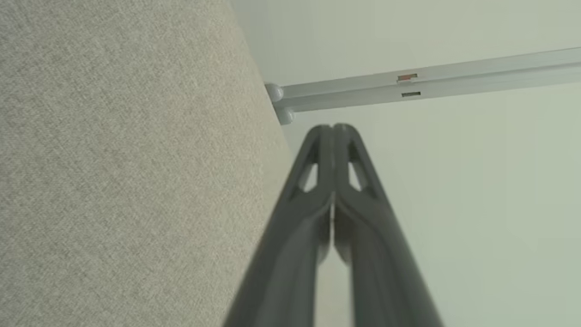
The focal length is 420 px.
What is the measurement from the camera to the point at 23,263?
0.189 meters

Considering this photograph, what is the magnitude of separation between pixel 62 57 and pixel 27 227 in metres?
0.083

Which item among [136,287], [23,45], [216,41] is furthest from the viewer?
[216,41]

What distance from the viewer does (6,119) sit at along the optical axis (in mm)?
183

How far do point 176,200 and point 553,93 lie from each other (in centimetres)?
56.2

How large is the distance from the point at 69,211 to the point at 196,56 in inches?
6.40

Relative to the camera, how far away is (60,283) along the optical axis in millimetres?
205

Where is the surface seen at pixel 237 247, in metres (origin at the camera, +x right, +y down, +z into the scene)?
(-0.043, 0.068, 0.354)

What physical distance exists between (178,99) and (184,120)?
0.053 ft

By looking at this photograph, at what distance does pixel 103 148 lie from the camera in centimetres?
23.1

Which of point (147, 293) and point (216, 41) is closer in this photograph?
point (147, 293)

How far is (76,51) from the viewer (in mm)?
217

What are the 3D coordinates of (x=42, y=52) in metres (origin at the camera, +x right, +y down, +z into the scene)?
(-0.118, -0.053, 0.199)

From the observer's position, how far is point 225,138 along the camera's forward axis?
13.97 inches

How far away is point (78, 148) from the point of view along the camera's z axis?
21.7cm

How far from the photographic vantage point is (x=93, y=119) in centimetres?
22.5

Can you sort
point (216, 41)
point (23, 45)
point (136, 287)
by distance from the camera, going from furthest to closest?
1. point (216, 41)
2. point (136, 287)
3. point (23, 45)

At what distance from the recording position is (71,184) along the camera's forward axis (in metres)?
0.212

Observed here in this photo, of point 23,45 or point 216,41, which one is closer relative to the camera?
point 23,45

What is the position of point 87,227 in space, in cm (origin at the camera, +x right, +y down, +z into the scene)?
(-10.2, 3.1, 22.0)

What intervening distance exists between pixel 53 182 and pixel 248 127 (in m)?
0.214

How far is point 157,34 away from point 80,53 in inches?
2.83
